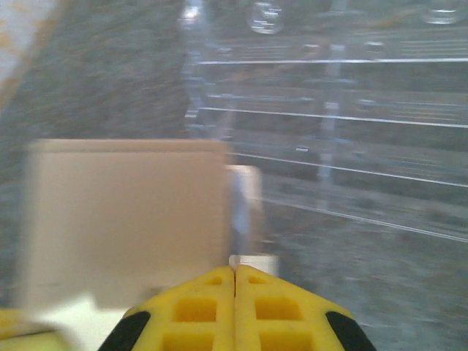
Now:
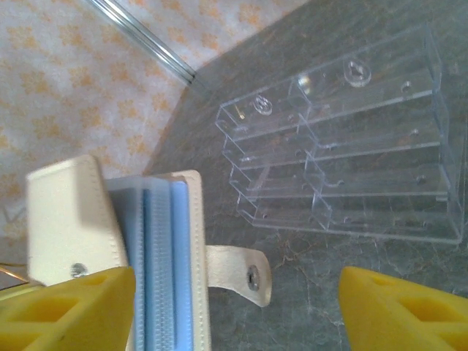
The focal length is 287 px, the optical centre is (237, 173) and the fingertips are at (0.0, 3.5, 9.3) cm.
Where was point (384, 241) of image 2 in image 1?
[400, 234]
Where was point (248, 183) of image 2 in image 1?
[211, 128]
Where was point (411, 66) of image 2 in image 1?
out of view
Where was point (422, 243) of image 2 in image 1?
[448, 242]
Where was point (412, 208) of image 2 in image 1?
[441, 199]
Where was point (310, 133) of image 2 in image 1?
[334, 78]
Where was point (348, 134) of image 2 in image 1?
[398, 91]
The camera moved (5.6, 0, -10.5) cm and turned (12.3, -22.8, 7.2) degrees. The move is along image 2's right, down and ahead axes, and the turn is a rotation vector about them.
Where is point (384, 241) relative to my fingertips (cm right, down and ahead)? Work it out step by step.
In image 1: (400, 234)
Lens distortion: small
With the camera's turn undone = (400, 234) rotated by (-12.3, 22.8, -7.2) degrees = (655, 306)
Parallax in x = 655 - 384 = 271 px
Pixels from centre = 655 - 237 = 418 px
Depth = (focal length × move right - pixels from centre × move ahead) / parallax = (287 × 5.6 - 418 × (-10.5)) / 271 = (1607.2 - (-4389)) / 271 = 5996.2 / 271 = 22.1 cm
Right of the camera ≈ 11.5 cm
Down from the camera ≈ 5.3 cm
From the fingertips = (right, down, depth) - fingertips = (11.5, 5.3, 22.1) - (0.0, 3.5, 9.3) = (11.5, 1.8, 12.8) cm
Would closing now pinch that exact spot? no
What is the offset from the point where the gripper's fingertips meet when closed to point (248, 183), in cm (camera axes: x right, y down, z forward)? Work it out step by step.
In image 1: (211, 128)
Lens distortion: small
With the camera's turn undone = (211, 128) rotated by (-12.3, 22.8, -7.2) degrees = (326, 186)
Parallax in x = 326 - 248 = 78 px
Pixels from centre = 326 - 237 = 89 px
Depth = (focal length × move right - pixels from centre × move ahead) / parallax = (287 × 5.6 - 89 × (-10.5)) / 78 = (1607.2 - (-934.5)) / 78 = 2541.7 / 78 = 32.6 cm
Right of the camera ≈ 1.4 cm
Down from the camera ≈ 1.1 cm
From the fingertips = (right, down, depth) - fingertips = (1.4, 1.1, 32.6) - (0.0, 3.5, 9.3) = (1.4, -2.4, 23.3) cm
Would closing now pinch that exact spot? no
